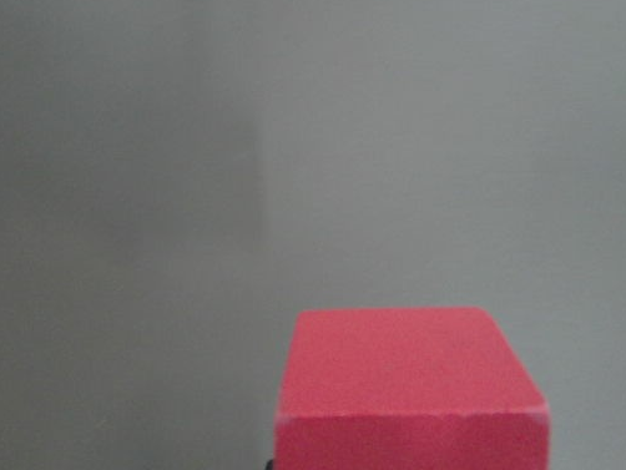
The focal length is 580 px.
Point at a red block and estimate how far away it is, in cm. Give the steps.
Position in the image: (390, 388)
Edges: (282, 388), (536, 388)
Size in the image = 536 - 282 = 254 px
Actual size ≈ 5.0 cm
Distance = focal length · actual size / size in the image = 580 · 5.0 / 254 = 11.4 cm
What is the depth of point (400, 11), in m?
0.271
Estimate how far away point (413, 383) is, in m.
0.116
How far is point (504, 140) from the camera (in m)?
0.281
